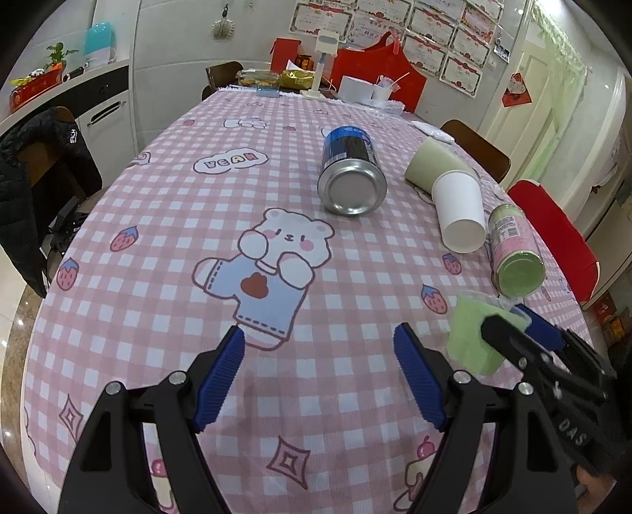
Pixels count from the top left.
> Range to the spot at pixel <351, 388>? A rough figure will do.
0.14 m.
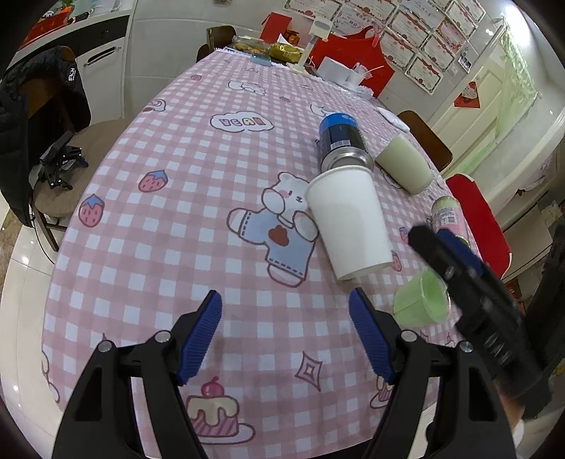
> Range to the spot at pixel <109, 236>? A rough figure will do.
0.13 m.
